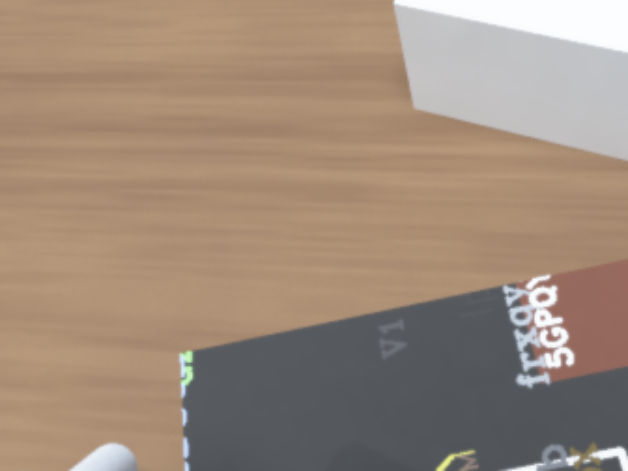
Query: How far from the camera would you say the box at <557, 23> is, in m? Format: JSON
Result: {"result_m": 0.188}
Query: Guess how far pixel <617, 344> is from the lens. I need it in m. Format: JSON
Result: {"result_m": 0.183}
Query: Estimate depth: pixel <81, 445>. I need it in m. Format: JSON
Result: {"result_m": 0.211}
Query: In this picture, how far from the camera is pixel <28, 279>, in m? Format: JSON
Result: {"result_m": 0.238}
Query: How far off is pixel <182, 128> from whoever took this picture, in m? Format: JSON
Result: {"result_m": 0.252}
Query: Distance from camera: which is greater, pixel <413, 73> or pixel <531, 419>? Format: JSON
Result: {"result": "pixel <413, 73>"}
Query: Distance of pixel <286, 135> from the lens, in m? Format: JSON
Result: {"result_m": 0.243}
